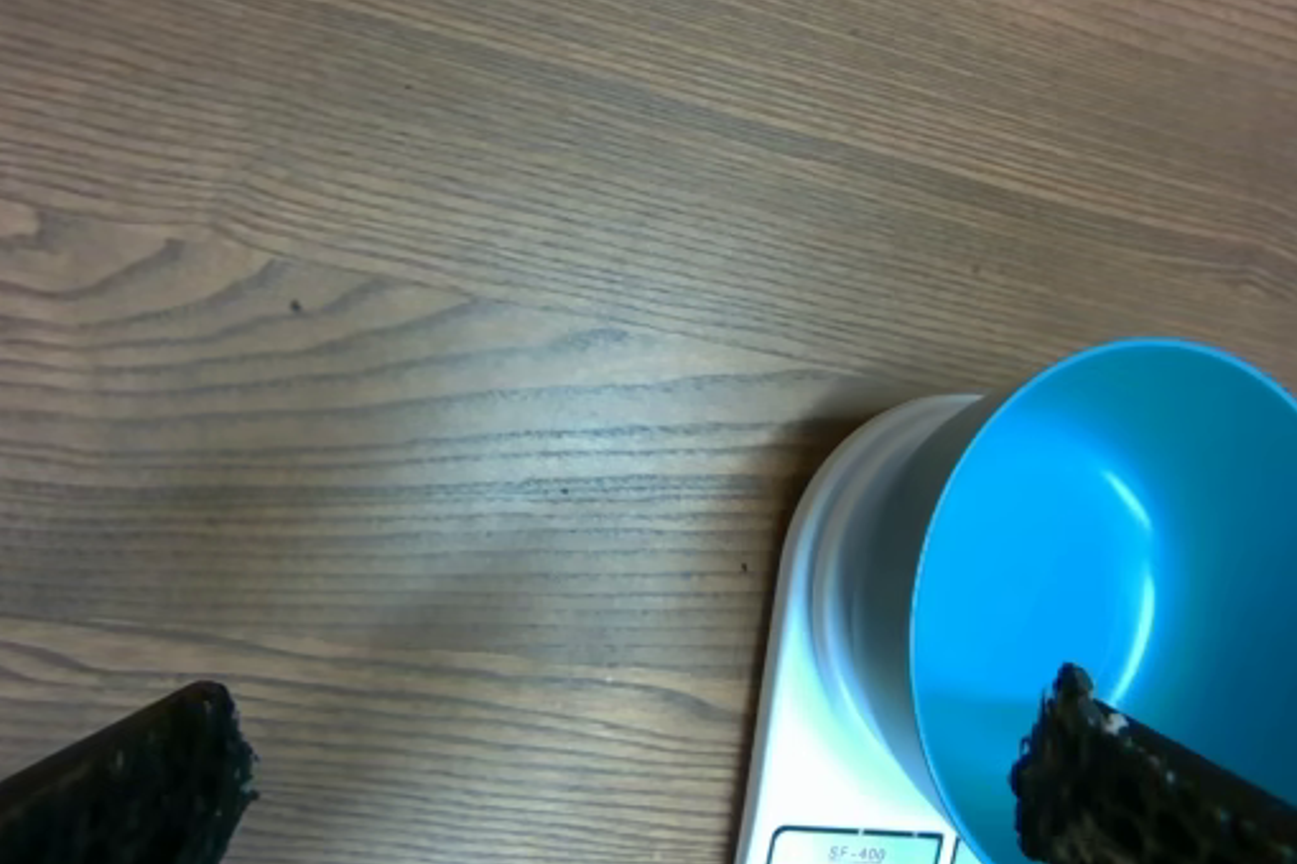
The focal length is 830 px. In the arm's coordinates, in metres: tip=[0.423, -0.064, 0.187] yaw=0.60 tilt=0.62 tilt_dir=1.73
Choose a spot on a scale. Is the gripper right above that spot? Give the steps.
Scale: pixel (844, 834)
Spot straight below the gripper: (480, 591)
Gap right in the picture ≈ 0.126 m
Gap up in the picture ≈ -0.084 m
Picture right, in the arm's axes = (cos(yaw), sin(yaw)) = (cos(0.60), sin(0.60)) = (0.825, 0.565)
Picture up, in the arm's axes = (-sin(yaw), cos(yaw)) = (-0.565, 0.825)
Move = gap right × picture right + gap up × picture up = 0.126 × (0.825, 0.565) + (-0.084) × (-0.565, 0.825) = (0.151, 0.002) m
Target = tip + move = (0.423, -0.064) + (0.151, 0.002) = (0.574, -0.062) m
Distance to move = √(0.151² + 0.002²) = 0.151 m
Lined up (within 0.02 m)? 0.151 ≥ 0.02, so no
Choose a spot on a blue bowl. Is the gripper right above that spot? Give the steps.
Blue bowl: pixel (1150, 554)
Spot straight below the gripper: (480, 591)
Gap right in the picture ≈ 0.232 m
Gap up in the picture ≈ 0.015 m
Picture right, in the arm's axes = (cos(yaw), sin(yaw)) = (cos(0.60), sin(0.60)) = (0.825, 0.565)
Picture up, in the arm's axes = (-sin(yaw), cos(yaw)) = (-0.565, 0.825)
Move = gap right × picture right + gap up × picture up = 0.232 × (0.825, 0.565) + 0.015 × (-0.565, 0.825) = (0.183, 0.143) m
Target = tip + move = (0.423, -0.064) + (0.183, 0.143) = (0.606, 0.079) m
Distance to move = √(0.183² + 0.143²) = 0.232 m
Lined up (within 0.02 m)? 0.232 ≥ 0.02, so no
